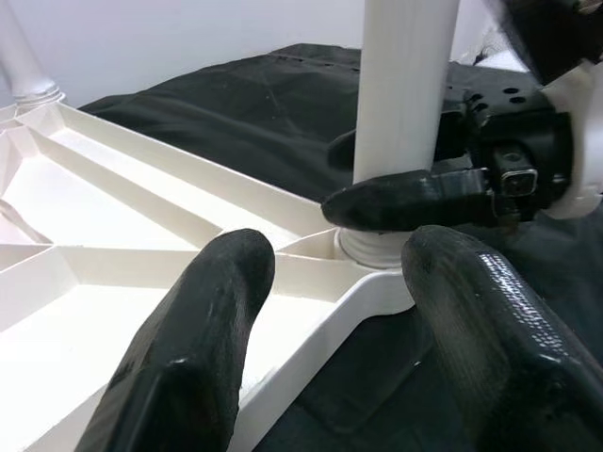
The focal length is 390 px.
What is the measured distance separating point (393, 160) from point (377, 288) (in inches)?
2.27

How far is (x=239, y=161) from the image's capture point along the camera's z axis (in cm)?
31.8

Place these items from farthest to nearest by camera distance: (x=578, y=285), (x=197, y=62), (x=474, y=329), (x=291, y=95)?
1. (x=197, y=62)
2. (x=291, y=95)
3. (x=578, y=285)
4. (x=474, y=329)

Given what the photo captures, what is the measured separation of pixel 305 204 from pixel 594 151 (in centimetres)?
13.5

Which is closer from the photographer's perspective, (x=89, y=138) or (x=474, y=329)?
(x=474, y=329)

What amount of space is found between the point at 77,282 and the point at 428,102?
0.19 metres

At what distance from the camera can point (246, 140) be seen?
35.0 centimetres

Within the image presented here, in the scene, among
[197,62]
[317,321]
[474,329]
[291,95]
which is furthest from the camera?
[197,62]

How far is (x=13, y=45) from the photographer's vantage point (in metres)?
0.35

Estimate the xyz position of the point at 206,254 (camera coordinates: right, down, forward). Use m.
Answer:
(-0.021, 0.006, 0.082)

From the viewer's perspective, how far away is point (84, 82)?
0.46m

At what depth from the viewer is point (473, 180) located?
0.497ft

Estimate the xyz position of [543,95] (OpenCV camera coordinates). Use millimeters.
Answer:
(101, -55, 157)

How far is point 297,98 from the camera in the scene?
431 millimetres

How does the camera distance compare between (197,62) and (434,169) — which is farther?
(197,62)

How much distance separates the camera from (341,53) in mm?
601

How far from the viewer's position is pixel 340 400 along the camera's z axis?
0.15 m

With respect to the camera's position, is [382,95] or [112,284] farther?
[112,284]

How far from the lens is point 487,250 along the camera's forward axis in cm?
7.5

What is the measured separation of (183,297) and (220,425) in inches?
0.90

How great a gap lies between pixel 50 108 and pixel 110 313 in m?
0.29

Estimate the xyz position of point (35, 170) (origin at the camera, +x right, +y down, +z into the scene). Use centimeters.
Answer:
(-21.8, -4.5, 30.8)

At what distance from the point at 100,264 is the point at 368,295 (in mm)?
134
